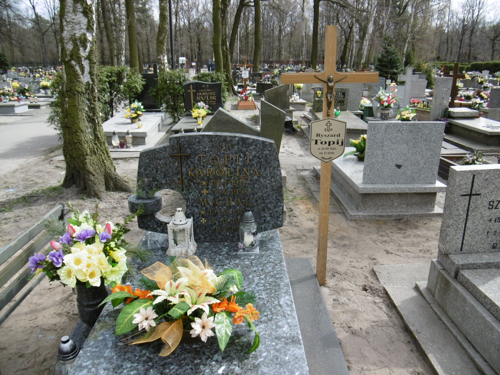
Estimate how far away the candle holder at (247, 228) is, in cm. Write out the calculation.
Edges: (247, 207), (249, 253)
Actual size ≈ 30.3 cm
Apparent size = √((249 − 247)² + (253 − 207)²) = 46 px
Focal length ≈ 400 px
Distance from the camera = focal length × actual size ÷ apparent size = 400 × 30.3 ÷ 46 = 263.5 cm
